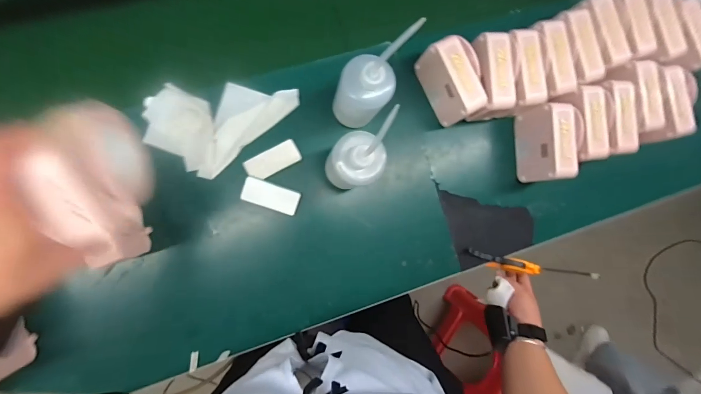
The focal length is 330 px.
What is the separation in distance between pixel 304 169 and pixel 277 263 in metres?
0.17

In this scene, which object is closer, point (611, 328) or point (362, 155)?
point (362, 155)

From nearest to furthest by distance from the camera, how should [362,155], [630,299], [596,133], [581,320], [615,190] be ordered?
1. [362,155]
2. [596,133]
3. [615,190]
4. [630,299]
5. [581,320]

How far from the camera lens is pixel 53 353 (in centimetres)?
52.7

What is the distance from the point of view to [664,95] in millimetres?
570

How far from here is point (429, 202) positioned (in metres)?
0.61

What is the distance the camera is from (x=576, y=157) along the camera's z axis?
544mm

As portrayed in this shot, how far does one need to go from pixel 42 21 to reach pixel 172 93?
0.28 meters

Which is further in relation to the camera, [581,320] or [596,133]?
[581,320]

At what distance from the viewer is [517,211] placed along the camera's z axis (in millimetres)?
634

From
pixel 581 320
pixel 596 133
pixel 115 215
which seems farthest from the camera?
pixel 581 320

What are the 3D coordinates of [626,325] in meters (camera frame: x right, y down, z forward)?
(1.083, 0.505, 1.311)

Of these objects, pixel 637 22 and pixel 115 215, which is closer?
pixel 115 215

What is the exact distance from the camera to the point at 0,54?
554 millimetres

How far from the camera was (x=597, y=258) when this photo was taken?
143.7cm

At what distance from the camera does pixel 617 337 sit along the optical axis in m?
1.35

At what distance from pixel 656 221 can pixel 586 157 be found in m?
0.95

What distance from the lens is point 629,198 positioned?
2.950 feet

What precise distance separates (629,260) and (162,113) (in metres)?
1.60

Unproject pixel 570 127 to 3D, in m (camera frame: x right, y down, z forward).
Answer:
(0.358, -0.113, 0.543)

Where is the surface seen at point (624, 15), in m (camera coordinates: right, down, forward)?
(0.460, -0.305, 0.561)

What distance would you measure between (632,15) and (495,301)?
537 mm

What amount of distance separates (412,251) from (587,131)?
351mm
